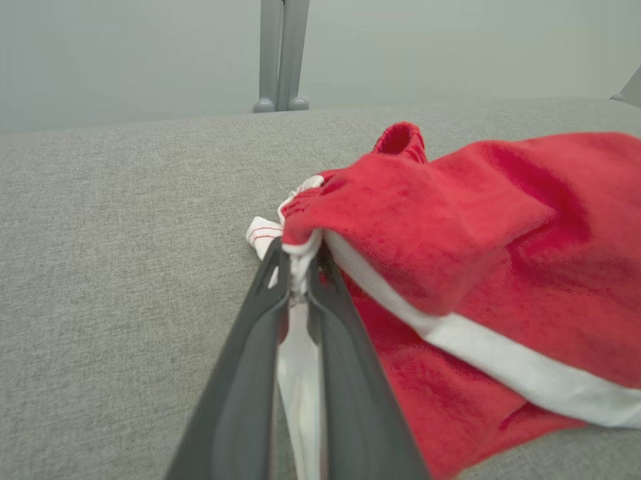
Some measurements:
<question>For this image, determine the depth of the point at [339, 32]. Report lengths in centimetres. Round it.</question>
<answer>About 54 cm from the camera.</answer>
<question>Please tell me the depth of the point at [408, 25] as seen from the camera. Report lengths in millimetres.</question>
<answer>Approximately 572 mm.</answer>
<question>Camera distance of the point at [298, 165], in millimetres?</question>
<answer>240 mm from the camera.</answer>
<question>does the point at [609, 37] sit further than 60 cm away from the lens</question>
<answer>Yes</answer>
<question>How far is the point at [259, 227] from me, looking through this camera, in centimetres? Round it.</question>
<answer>Its depth is about 17 cm.</answer>
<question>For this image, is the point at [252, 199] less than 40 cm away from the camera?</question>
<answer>Yes</answer>
